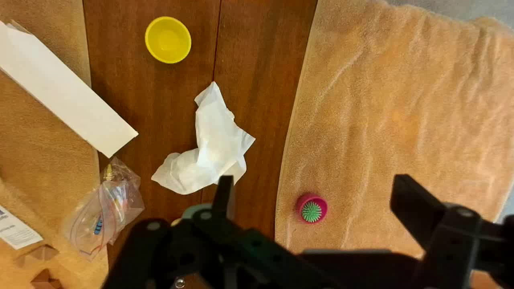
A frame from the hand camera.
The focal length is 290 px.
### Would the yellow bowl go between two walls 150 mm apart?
yes

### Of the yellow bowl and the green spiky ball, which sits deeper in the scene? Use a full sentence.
As for the yellow bowl and the green spiky ball, the farther away is the green spiky ball.

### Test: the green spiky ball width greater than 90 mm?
no

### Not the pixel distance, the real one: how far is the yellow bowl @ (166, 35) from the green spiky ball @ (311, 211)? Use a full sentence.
A straight line from the yellow bowl @ (166, 35) to the green spiky ball @ (311, 211) would be 390 mm long.

